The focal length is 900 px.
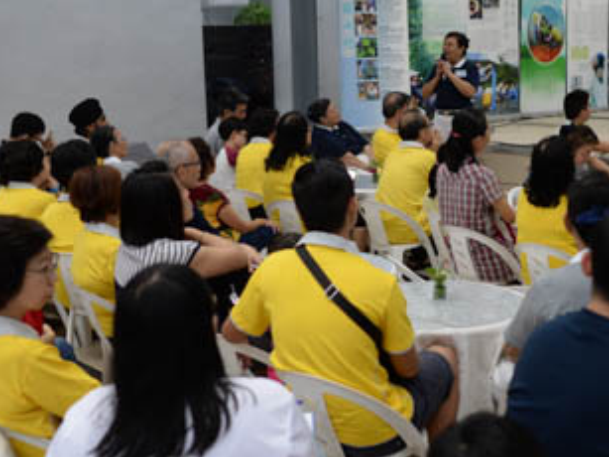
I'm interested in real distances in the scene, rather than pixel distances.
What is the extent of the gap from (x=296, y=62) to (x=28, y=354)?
670 cm

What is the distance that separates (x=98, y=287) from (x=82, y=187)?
1.32ft

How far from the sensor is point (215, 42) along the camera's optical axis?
10.3m

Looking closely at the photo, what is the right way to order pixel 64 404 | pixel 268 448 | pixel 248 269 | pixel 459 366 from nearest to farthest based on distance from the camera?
pixel 268 448 → pixel 64 404 → pixel 459 366 → pixel 248 269

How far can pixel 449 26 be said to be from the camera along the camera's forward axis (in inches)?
408

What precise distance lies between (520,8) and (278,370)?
9412mm

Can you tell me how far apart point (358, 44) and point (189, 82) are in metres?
1.91

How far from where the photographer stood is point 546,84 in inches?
460

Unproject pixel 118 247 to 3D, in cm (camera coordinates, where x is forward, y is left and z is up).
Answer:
(372, 74, -8)

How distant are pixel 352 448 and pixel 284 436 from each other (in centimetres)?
101

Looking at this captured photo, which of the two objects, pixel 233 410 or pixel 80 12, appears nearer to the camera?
pixel 233 410

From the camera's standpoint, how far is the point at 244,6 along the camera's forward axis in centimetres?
1023

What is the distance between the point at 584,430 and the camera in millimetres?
1756

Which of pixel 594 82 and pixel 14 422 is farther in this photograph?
pixel 594 82

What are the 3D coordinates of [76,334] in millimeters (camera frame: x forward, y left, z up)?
(5175, 1256, -593)

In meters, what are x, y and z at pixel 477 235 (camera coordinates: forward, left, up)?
(4.50, -0.88, -0.03)

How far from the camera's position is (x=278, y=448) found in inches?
72.1

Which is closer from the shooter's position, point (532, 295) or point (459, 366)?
point (532, 295)

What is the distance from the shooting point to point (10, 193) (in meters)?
4.86

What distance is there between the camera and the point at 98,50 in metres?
9.40

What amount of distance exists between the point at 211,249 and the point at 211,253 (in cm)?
2

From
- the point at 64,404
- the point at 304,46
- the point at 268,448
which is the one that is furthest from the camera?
the point at 304,46

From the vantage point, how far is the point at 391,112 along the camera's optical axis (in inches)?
281
